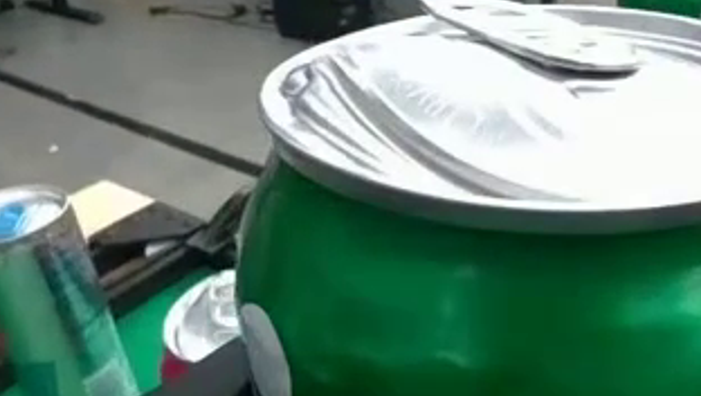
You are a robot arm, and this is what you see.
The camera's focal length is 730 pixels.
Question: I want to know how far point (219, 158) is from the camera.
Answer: Depth: 2.55 m.

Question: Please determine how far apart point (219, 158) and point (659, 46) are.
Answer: Approximately 2.52 m.

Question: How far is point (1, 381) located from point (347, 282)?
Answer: They're about 0.45 m apart.

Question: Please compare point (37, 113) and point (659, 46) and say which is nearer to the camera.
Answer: Should be point (659, 46).

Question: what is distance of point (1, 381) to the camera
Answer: The depth is 0.46 m.

